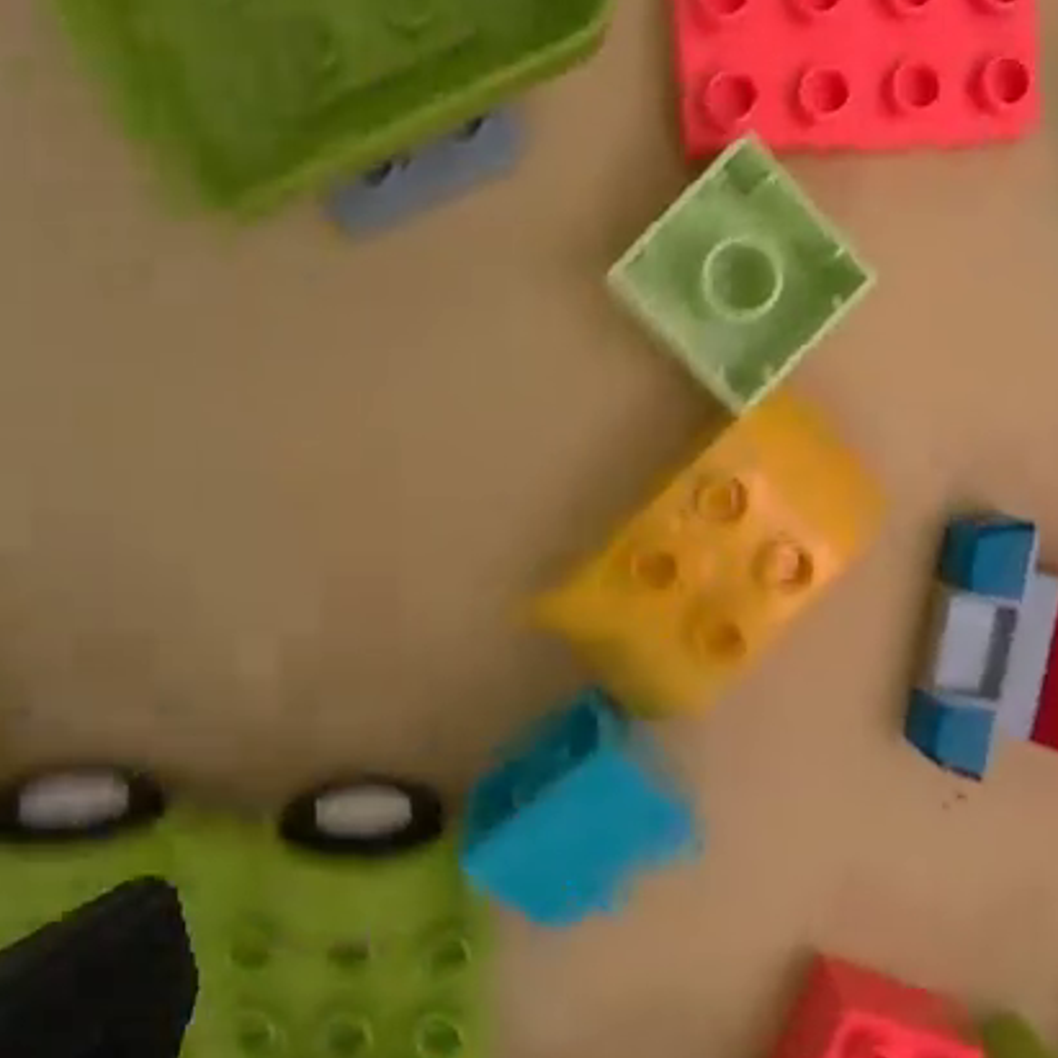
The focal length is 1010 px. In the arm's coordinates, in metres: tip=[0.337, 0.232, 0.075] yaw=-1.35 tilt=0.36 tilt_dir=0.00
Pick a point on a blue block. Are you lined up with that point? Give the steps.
Blue block: pixel (572, 817)
Spot straight below the gripper: (635, 702)
Offset right in the picture ≈ -0.011 m
Offset up in the picture ≈ -0.017 m
Picture right, in the arm's axes = (cos(yaw), sin(yaw)) = (cos(-1.35), sin(-1.35)) = (0.219, -0.976)
Picture up, in the arm's axes = (-sin(yaw), cos(yaw)) = (0.976, 0.219)
Move = offset right × picture right + offset up × picture up = -0.011 × (0.219, -0.976) + (-0.017) × (0.976, 0.219) = (-0.019, 0.007) m
New position = tip + move = (0.337, 0.232) + (-0.019, 0.007) = (0.318, 0.239) m
Length of the move = √((-0.019)² + 0.007²) = 0.02025 m
Lined up (within 0.02 m)? 0.02025 ≥ 0.02, so no
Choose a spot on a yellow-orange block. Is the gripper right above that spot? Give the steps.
Yellow-orange block: pixel (714, 559)
Spot straight below the gripper: (635, 702)
Offset right in the picture ≈ 0.014 m
Offset up in the picture ≈ 0.026 m
Picture right, in the arm's axes = (cos(yaw), sin(yaw)) = (cos(-1.35), sin(-1.35)) = (0.219, -0.976)
Picture up, in the arm's axes = (-sin(yaw), cos(yaw)) = (0.976, 0.219)
Move = offset right × picture right + offset up × picture up = 0.014 × (0.219, -0.976) + 0.026 × (0.976, 0.219) = (0.028, -0.008) m
New position = tip + move = (0.337, 0.232) + (0.028, -0.008) = (0.365, 0.224) m
Length of the move = √(0.028² + (-0.008)²) = 0.029 m
Lined up (within 0.02 m)? 0.029 ≥ 0.02, so no
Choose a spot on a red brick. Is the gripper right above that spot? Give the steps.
Red brick: pixel (858, 42)
Spot straight below the gripper: (635, 702)
Offset right in the picture ≈ 0.039 m
Offset up in the picture ≈ 0.114 m
Picture right, in the arm's axes = (cos(yaw), sin(yaw)) = (cos(-1.35), sin(-1.35)) = (0.219, -0.976)
Picture up, in the arm's axes = (-sin(yaw), cos(yaw)) = (0.976, 0.219)
Move = offset right × picture right + offset up × picture up = 0.039 × (0.219, -0.976) + 0.114 × (0.976, 0.219) = (0.120, -0.013) m
New position = tip + move = (0.337, 0.232) + (0.120, -0.013) = (0.457, 0.219) m
Length of the move = √(0.120² + (-0.013)²) = 0.121 m
Lined up (within 0.02 m)? 0.121 ≥ 0.02, so no
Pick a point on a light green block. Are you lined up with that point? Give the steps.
Light green block: pixel (745, 274)
Spot straight below the gripper: (635, 702)
Offset right in the picture ≈ 0.019 m
Offset up in the picture ≈ 0.074 m
Picture right, in the arm's axes = (cos(yaw), sin(yaw)) = (cos(-1.35), sin(-1.35)) = (0.219, -0.976)
Picture up, in the arm's axes = (-sin(yaw), cos(yaw)) = (0.976, 0.219)
Move = offset right × picture right + offset up × picture up = 0.019 × (0.219, -0.976) + 0.074 × (0.976, 0.219) = (0.076, -0.002) m
New position = tip + move = (0.337, 0.232) + (0.076, -0.002) = (0.413, 0.230) m
Length of the move = √(0.076² + (-0.002)²) = 0.076 m
Lined up (within 0.02 m)? 0.076 ≥ 0.02, so no
